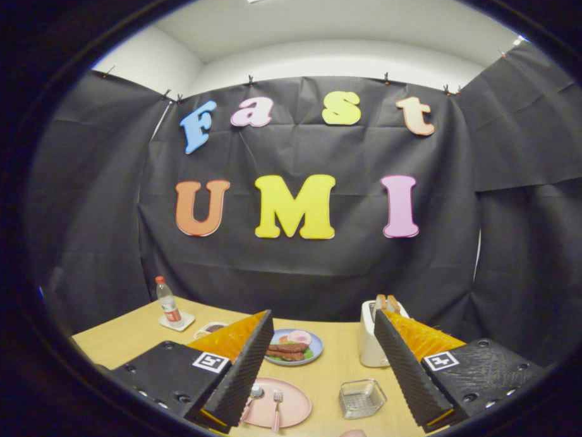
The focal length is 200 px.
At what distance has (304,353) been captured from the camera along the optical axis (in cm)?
45.3

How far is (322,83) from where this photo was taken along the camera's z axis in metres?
0.889

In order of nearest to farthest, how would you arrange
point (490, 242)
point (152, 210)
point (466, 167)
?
point (490, 242)
point (466, 167)
point (152, 210)

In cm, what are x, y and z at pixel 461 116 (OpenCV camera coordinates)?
(82.6, -61.9, 61.5)

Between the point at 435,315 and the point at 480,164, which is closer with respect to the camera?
the point at 480,164

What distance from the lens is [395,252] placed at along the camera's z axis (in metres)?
0.750

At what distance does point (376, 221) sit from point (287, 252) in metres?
0.396

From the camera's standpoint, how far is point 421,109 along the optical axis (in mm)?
734

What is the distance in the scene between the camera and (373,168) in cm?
80.1

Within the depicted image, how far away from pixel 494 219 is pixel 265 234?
996mm

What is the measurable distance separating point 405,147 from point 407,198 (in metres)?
0.286

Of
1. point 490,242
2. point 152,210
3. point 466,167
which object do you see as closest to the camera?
point 490,242

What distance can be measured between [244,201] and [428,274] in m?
0.898

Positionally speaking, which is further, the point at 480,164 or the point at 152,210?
the point at 152,210

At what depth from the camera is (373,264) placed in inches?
29.99

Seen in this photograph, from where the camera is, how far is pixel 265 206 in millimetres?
881

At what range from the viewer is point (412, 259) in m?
0.734

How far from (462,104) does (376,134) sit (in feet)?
1.853

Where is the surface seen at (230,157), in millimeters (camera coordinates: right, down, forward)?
(-308, -337, 932)

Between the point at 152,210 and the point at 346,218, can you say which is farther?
the point at 152,210

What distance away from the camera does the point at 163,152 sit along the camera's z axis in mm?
978

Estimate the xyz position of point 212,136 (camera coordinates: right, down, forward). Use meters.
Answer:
(-0.450, -0.501, 0.968)

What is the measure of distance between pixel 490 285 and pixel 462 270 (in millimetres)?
175
